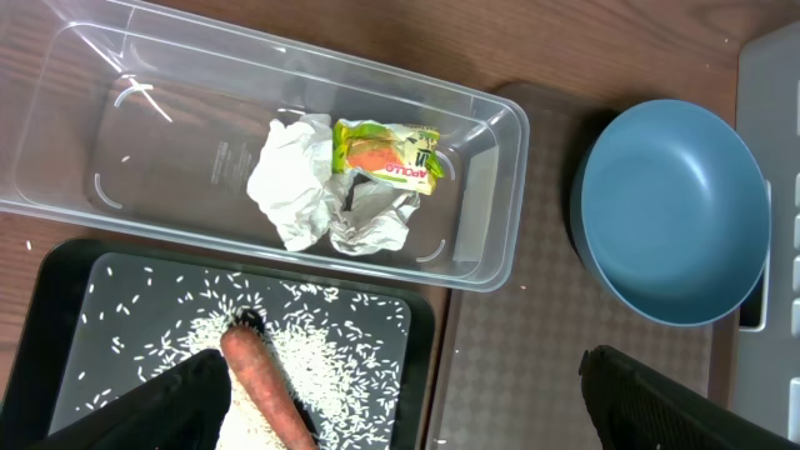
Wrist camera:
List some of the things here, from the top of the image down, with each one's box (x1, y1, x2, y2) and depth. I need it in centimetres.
- clear plastic container: [0, 0, 529, 291], 31.9 cm
- brown placemat: [426, 84, 711, 450], 36.0 cm
- blue bowl: [570, 100, 770, 326], 41.0 cm
- crumpled white tissue: [246, 114, 344, 251], 30.2 cm
- yellow snack wrapper: [332, 120, 444, 195], 30.0 cm
- crumpled white tissue: [330, 181, 420, 256], 30.5 cm
- black tray: [0, 240, 435, 449], 27.8 cm
- brown sausage: [221, 325, 318, 450], 29.2 cm

